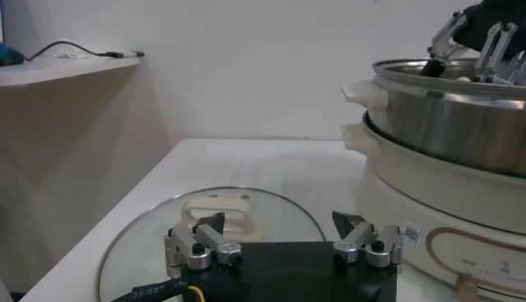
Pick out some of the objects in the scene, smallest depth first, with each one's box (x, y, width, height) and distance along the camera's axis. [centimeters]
1. stainless steel steamer pot: [344, 59, 182, 118], 22.3 cm
2. white electric cooker: [343, 113, 183, 188], 25.9 cm
3. glass pot lid: [96, 187, 229, 115], 33.9 cm
4. white wall shelf: [0, 57, 140, 30], 42.9 cm

